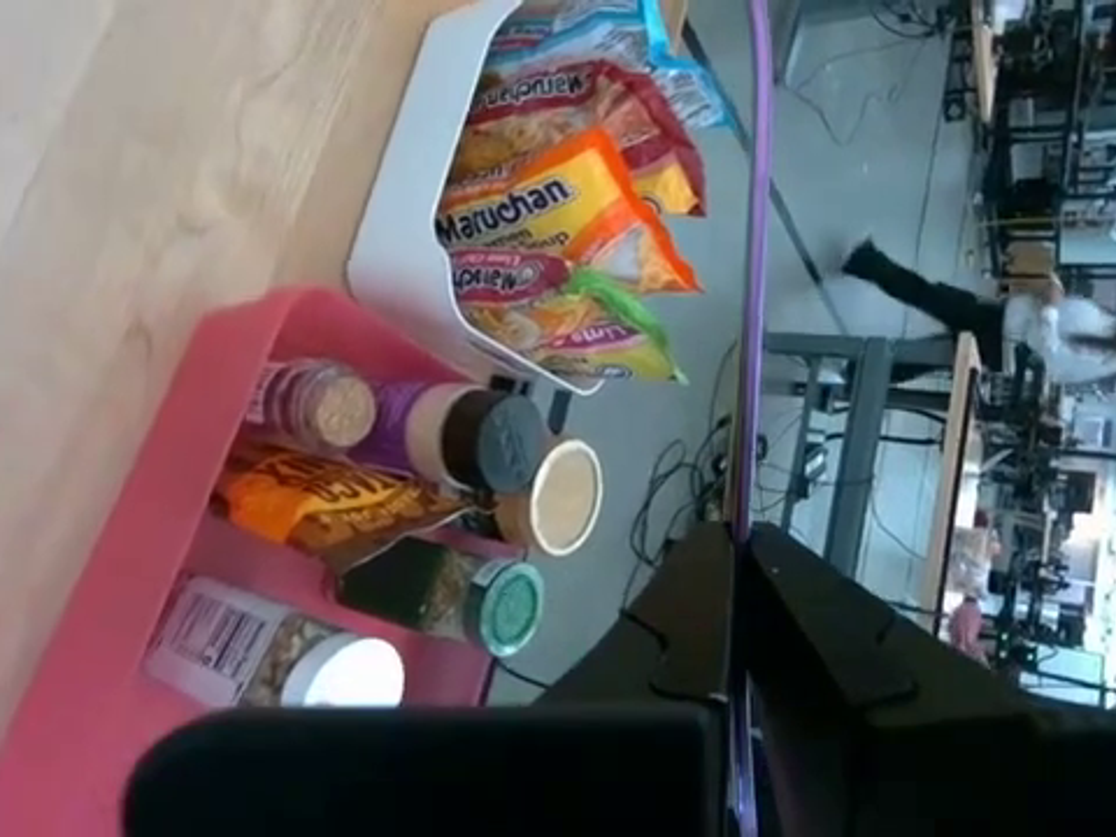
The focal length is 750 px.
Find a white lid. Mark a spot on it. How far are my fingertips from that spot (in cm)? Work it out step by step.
Where the fingertips would meet: at (732, 552), depth ≈ 10.9 cm
White lid: at (347, 673), depth ≈ 26.7 cm
Ahead = object depth - fingertip depth = 26.7 - 10.9 = 15.8 cm
Right of the fingertips ≈ -12.2 cm
Down from the fingertips ≈ 7.1 cm
Distance = sqrt(ahead^2 + right^2 + down^2) = sqrt(15.8^2 + (-12.2)^2 + 7.1^2) = 21.2 cm
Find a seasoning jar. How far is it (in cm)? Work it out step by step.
Position in the image: (312, 408)
Edge pixels: (298, 450), (330, 360)
Apparent size = sqrt((330 - 298)^2 + (450 - 360)^2) = 96 px
Actual size ≈ 4.0 cm
Distance = focal length * actual size / apparent size = 750 * 4.0 / 96 = 31.2 cm
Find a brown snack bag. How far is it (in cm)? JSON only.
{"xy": [317, 503], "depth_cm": 27.9}
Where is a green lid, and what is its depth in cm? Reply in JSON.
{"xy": [512, 591], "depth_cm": 35.0}
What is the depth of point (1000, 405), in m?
2.817
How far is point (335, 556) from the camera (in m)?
0.255
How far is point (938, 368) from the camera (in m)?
2.710
